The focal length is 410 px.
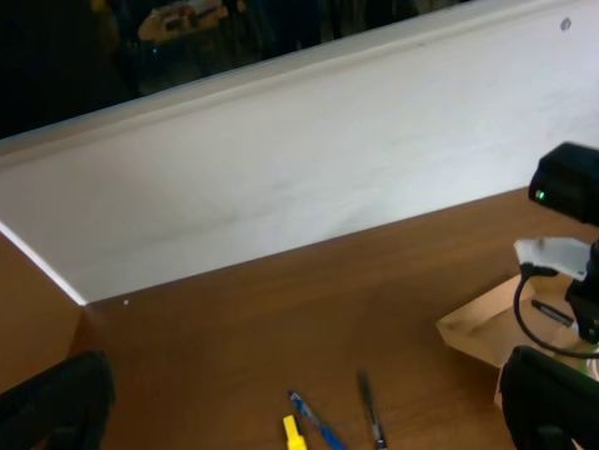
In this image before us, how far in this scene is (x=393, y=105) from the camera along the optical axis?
705 millimetres

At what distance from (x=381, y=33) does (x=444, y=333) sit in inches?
19.60

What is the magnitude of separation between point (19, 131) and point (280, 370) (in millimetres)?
615

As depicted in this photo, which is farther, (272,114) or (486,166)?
(486,166)

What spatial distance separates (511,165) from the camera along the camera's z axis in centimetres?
81.6

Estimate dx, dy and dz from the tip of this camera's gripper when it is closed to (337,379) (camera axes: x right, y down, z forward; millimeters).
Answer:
(60, 216, 558)

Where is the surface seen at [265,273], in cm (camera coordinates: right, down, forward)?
(-7.2, 10.2, 86.6)

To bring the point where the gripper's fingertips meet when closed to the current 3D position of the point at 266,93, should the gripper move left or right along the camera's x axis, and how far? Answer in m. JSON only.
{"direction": "left", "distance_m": 0.056}

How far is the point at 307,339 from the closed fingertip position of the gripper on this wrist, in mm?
650

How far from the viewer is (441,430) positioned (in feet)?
1.834

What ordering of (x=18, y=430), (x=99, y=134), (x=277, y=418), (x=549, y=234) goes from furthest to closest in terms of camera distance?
(x=549, y=234) > (x=99, y=134) > (x=277, y=418) > (x=18, y=430)

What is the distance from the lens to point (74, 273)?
2.863ft

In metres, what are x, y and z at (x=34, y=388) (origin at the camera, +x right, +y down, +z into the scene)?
(-0.048, 0.029, 0.074)

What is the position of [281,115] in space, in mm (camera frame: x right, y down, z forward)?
(-30, -187, 696)

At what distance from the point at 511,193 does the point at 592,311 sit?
49.7cm

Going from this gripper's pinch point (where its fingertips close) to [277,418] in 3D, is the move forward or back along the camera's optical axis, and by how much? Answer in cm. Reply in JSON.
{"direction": "forward", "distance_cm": 53.8}

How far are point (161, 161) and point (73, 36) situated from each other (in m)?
0.230

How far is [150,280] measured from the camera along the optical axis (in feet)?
2.992

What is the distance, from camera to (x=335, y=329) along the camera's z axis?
28.45 inches

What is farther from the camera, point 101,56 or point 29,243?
point 29,243

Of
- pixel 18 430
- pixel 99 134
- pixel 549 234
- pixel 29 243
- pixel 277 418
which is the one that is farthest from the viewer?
pixel 29 243

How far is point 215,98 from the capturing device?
666mm

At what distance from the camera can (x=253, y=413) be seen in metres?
0.650

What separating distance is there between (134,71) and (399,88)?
0.447 meters

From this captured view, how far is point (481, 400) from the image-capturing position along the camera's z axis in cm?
57.3

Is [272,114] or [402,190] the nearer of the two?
[272,114]

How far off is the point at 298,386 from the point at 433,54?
58.7 cm
